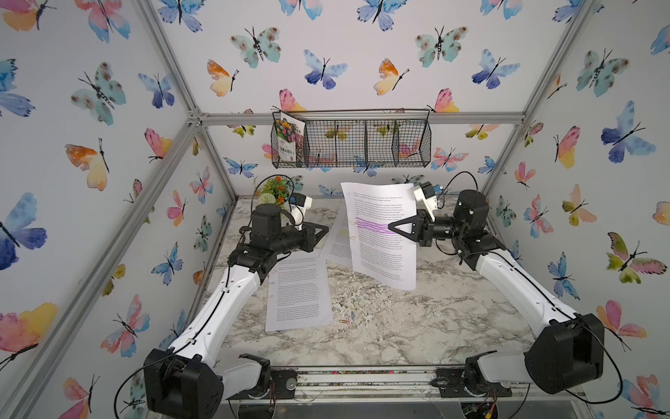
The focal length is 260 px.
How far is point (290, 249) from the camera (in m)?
0.66
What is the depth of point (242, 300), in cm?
49.8
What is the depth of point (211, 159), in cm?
106.7
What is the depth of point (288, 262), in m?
1.01
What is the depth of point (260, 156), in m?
1.10
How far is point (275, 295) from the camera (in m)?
0.93
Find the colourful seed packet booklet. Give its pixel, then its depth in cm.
(287, 134), 91.4 cm
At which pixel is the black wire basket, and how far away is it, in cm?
(337, 139), 100.1 cm
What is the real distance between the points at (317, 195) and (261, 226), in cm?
73.6
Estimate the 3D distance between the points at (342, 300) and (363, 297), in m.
0.07
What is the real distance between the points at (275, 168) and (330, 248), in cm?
36.9
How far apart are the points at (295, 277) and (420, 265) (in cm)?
47.6
